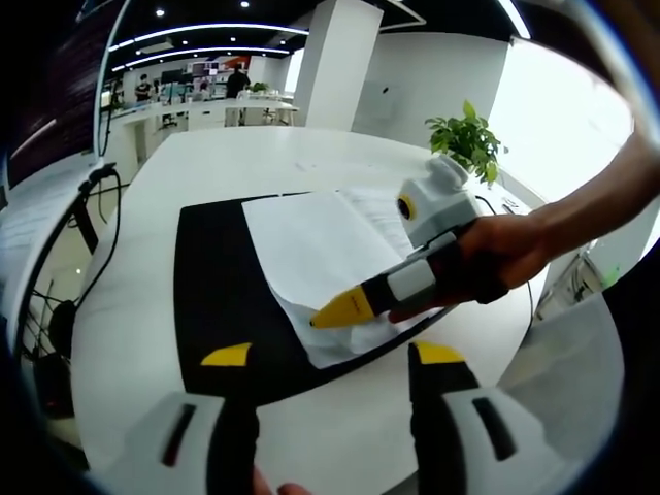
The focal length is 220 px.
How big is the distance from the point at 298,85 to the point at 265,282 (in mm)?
3202

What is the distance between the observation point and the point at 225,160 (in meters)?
0.485

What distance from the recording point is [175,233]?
0.844 ft

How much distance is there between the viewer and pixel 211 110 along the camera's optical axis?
1.590 metres

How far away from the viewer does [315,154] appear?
633mm

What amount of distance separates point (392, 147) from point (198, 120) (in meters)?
1.876

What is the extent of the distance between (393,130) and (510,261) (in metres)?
3.303

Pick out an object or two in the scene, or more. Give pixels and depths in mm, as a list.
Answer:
- page (321, 248): 295 mm
- folder (210, 299): 199 mm

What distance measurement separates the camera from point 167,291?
18.9 centimetres

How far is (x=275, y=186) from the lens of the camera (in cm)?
41.6

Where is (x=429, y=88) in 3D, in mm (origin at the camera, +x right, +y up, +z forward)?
(1301, 2146, 2115)

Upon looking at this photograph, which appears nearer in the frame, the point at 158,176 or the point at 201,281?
the point at 201,281

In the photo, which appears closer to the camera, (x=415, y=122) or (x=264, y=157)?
(x=264, y=157)

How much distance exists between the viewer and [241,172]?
1.443 ft

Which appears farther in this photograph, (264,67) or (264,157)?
(264,67)

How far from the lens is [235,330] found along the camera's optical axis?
0.599 feet

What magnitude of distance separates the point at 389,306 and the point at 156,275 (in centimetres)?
26.0

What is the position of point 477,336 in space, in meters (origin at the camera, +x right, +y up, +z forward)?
(0.197, -0.120, 0.229)
